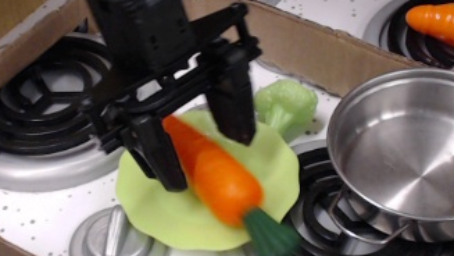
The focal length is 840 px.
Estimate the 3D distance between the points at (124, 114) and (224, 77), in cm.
5.5
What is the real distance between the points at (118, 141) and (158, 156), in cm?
2.1
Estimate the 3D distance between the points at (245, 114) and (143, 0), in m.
0.09
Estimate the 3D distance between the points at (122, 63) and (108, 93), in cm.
2.8
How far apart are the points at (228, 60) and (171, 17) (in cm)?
4.0
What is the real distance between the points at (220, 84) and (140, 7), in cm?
6.7
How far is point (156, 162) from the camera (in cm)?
40.7
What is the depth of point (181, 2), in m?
0.39
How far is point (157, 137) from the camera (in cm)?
40.3
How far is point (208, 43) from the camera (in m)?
0.41
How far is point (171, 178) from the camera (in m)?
0.42
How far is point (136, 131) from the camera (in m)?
0.40
